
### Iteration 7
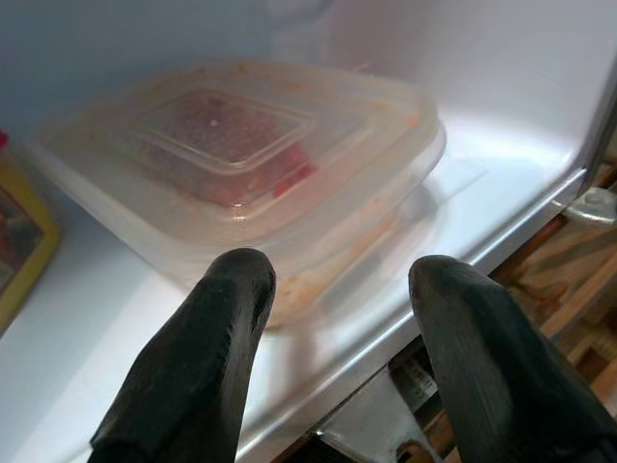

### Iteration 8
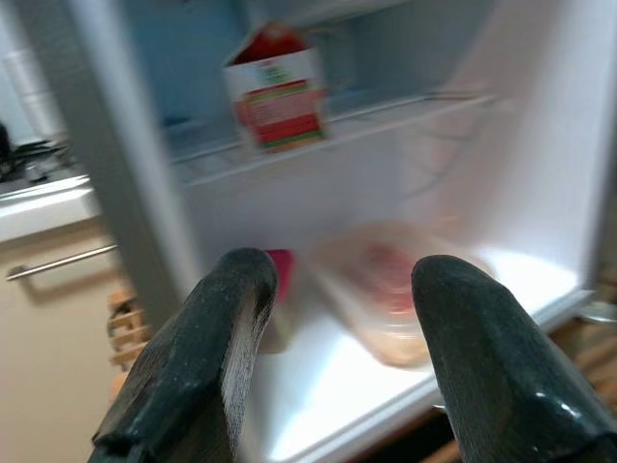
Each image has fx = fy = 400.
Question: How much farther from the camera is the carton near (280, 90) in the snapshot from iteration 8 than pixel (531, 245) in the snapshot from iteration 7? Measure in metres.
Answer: 0.051 metres.

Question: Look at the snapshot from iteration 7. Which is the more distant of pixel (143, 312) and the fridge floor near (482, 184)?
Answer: The fridge floor near (482, 184).

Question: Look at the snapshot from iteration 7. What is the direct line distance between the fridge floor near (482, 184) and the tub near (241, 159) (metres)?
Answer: ~0.136 metres.

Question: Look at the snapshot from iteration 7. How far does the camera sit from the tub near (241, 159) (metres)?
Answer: ~0.190 metres.

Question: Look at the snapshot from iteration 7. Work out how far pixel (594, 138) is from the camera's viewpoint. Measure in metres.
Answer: ~0.203 metres.

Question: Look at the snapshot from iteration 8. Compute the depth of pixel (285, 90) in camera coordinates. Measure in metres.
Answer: ~0.292 metres.

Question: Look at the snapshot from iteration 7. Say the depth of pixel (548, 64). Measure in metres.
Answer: ~0.196 metres.

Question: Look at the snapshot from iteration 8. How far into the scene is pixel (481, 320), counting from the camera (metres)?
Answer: ~0.067 metres.

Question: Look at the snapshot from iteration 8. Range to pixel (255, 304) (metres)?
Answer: ~0.082 metres.

